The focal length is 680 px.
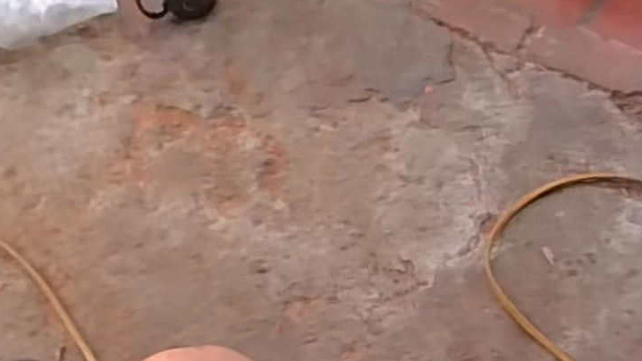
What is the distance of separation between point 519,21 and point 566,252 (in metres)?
0.367

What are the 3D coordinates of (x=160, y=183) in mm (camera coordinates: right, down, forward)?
(-217, 7, 952)

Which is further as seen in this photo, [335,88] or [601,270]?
[335,88]

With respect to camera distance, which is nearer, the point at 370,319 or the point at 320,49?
the point at 370,319

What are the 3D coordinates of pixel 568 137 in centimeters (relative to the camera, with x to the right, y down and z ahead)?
(33.5, -5.8, 90.1)

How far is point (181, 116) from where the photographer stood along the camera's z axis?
3.285ft

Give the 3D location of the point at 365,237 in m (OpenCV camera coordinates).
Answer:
(0.059, 0.075, 0.879)

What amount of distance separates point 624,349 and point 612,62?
0.415 m

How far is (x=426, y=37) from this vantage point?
3.278 ft

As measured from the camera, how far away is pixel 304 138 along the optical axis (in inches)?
37.65

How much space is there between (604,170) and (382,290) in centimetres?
33.3

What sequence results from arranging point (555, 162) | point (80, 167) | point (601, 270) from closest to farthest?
1. point (601, 270)
2. point (555, 162)
3. point (80, 167)

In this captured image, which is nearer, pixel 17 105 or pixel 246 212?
pixel 246 212

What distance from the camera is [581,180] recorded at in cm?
85.8

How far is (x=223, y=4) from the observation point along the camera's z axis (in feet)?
3.557

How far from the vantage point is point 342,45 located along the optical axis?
3.325 ft

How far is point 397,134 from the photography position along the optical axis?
0.944 metres

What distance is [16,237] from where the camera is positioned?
92.9 cm

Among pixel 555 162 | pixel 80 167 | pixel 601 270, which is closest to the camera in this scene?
pixel 601 270

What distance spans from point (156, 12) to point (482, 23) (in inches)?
18.96

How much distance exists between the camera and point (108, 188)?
0.955 meters

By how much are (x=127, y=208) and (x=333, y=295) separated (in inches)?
12.11

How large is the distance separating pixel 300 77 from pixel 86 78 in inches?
12.61
